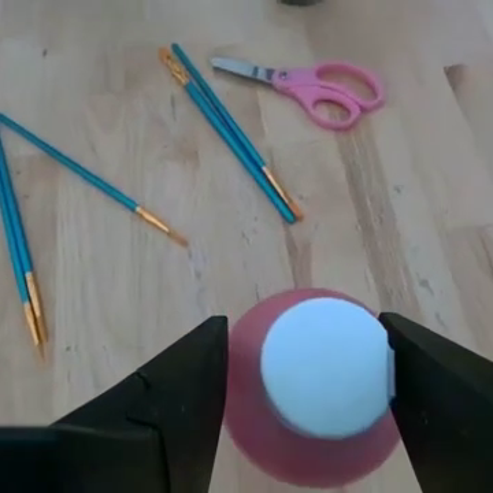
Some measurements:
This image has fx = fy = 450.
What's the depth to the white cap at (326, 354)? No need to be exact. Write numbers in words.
Nine centimetres

